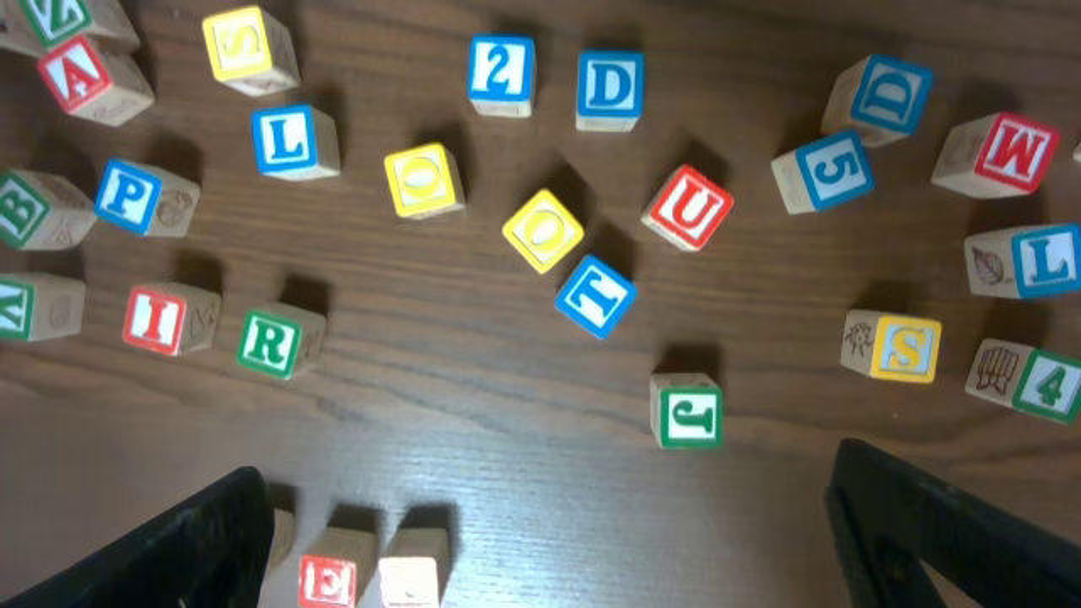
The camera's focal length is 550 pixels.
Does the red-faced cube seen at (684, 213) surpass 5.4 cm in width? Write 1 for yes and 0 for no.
0

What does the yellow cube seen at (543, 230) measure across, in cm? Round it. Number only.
3

